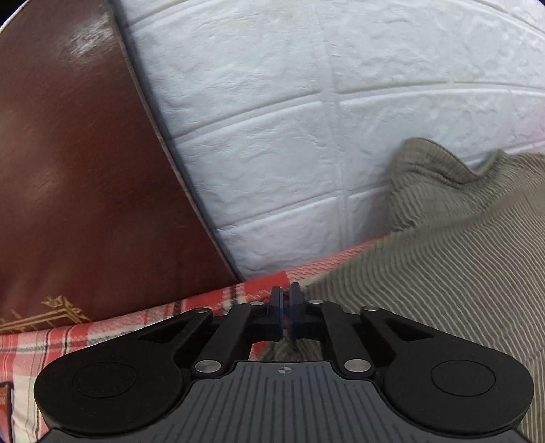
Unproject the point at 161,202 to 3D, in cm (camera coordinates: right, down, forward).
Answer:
(-7.1, -1.6, 13.8)

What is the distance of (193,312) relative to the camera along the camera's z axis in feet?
0.29

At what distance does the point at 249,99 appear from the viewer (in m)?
0.13

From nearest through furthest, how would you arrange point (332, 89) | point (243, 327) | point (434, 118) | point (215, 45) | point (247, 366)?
point (247, 366), point (243, 327), point (215, 45), point (332, 89), point (434, 118)

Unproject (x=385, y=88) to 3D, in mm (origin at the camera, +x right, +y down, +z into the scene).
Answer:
(66, -89, 133)

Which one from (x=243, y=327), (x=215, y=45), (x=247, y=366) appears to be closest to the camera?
(x=247, y=366)

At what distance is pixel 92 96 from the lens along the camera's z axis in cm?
8.9

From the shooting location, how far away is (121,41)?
7.7 centimetres

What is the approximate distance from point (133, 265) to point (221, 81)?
0.457 ft

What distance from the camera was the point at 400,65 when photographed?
12.3 centimetres

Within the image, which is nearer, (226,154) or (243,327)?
(243,327)

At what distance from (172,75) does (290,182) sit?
10.2 centimetres

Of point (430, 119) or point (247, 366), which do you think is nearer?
point (247, 366)

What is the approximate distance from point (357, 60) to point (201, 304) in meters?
0.19

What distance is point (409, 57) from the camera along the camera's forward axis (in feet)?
0.39

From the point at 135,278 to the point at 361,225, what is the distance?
0.19 metres

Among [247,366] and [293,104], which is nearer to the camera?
[247,366]

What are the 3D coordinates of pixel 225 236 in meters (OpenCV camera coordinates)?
(-0.042, 0.005, 0.187)

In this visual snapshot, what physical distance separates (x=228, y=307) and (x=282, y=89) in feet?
0.47

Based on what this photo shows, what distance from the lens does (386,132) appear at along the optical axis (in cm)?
15.5

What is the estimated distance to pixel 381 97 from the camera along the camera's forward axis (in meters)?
0.14

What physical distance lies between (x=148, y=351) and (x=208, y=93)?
0.12 metres

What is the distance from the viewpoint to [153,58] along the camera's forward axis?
0.325ft
